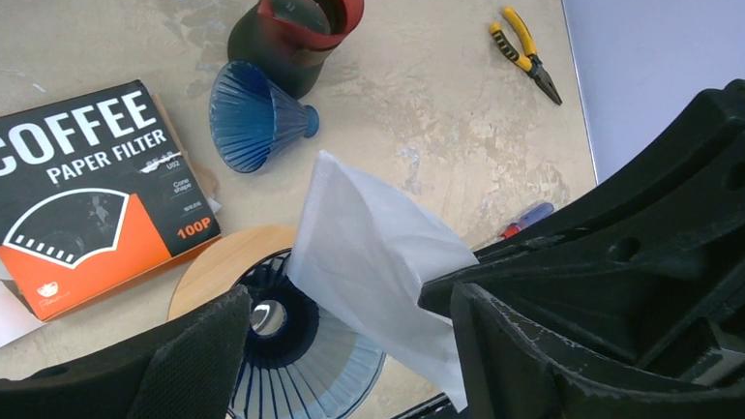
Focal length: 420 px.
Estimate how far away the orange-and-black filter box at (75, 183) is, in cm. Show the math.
Real size ≈ 13.3 cm
Edge pixels: (37, 107), (124, 281)
Size in pixels = √((124 − 37)² + (281 − 107)²) = 195 px
Depth = focal length × real size ÷ size in pixels = 420 × 13.3 ÷ 195 = 28.6 cm
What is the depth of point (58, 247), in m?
0.28
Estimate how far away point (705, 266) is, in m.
0.12
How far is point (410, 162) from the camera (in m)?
0.49
